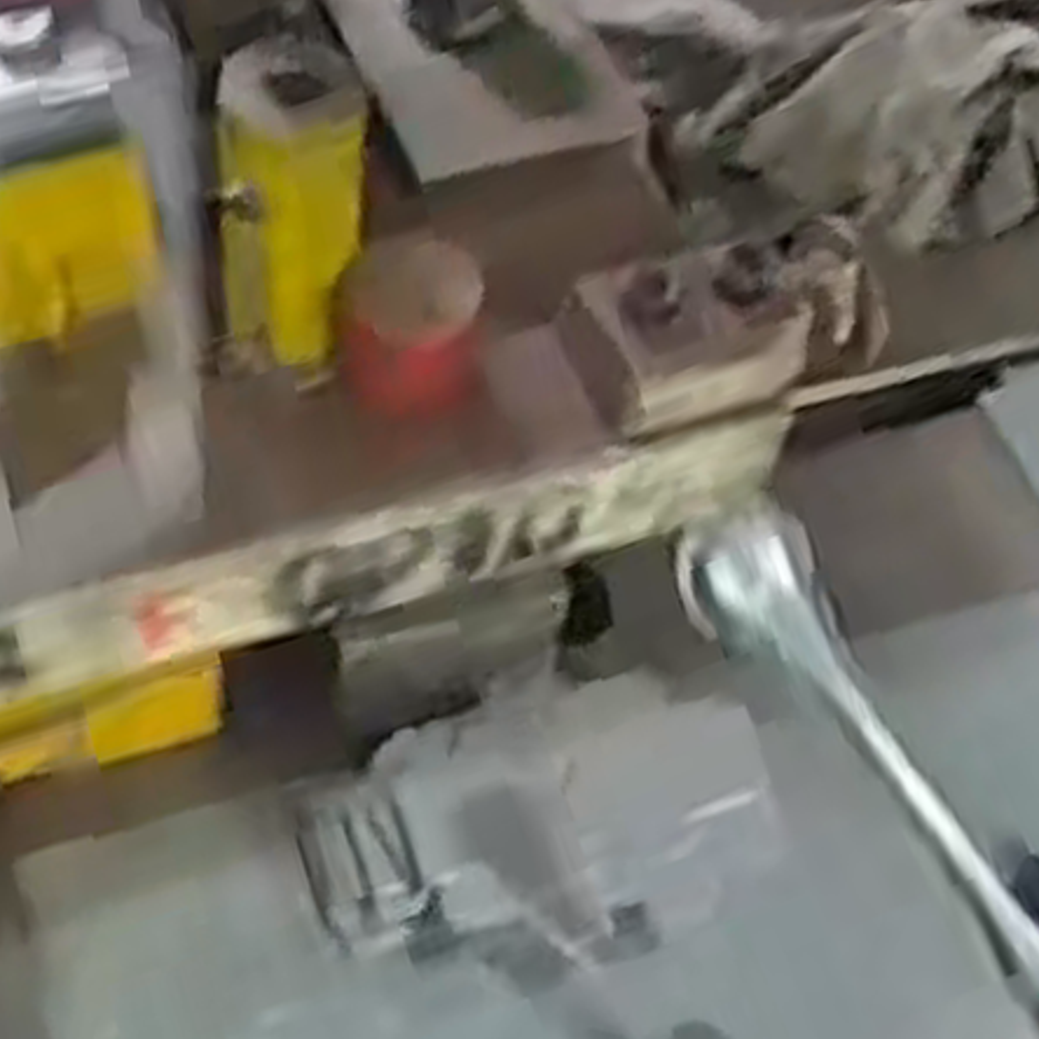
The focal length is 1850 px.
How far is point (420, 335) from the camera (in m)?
0.53
